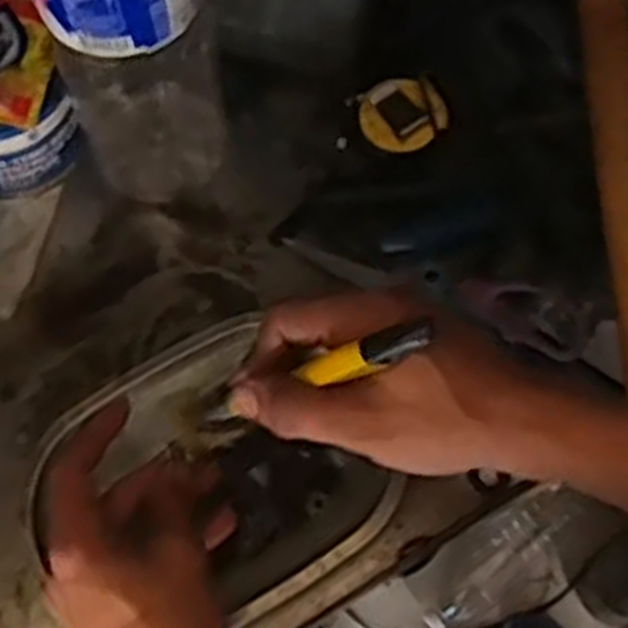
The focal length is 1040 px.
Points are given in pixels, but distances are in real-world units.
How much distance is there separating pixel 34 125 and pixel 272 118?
6.21 inches

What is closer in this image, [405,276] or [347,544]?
[347,544]

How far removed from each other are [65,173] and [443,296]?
9.90 inches

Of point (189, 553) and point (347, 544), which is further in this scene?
point (347, 544)

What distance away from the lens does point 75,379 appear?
0.637 meters

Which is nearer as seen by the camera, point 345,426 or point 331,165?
point 345,426

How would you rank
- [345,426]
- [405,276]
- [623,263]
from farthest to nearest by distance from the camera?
[405,276] → [623,263] → [345,426]

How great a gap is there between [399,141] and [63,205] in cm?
21.8

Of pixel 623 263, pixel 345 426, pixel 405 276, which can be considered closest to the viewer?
pixel 345 426

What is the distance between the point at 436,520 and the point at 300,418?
17.6 centimetres

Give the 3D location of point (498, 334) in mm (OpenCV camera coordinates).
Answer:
(102, 11, 582)

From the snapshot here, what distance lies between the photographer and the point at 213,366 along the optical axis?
24.26 inches

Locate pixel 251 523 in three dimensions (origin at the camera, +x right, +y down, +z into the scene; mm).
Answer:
(-36, 121, 603)

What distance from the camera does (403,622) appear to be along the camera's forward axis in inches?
53.69

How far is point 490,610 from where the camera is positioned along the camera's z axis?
4.518ft

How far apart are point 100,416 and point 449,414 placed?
0.186 metres

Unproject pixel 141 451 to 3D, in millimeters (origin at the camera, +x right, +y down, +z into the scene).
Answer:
(-99, 79, 599)

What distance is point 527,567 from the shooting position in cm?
138.2

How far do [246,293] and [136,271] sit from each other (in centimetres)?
7.0

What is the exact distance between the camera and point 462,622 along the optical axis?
4.496 feet

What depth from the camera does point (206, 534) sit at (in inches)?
21.50

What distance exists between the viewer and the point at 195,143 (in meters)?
0.673

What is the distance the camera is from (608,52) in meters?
0.592
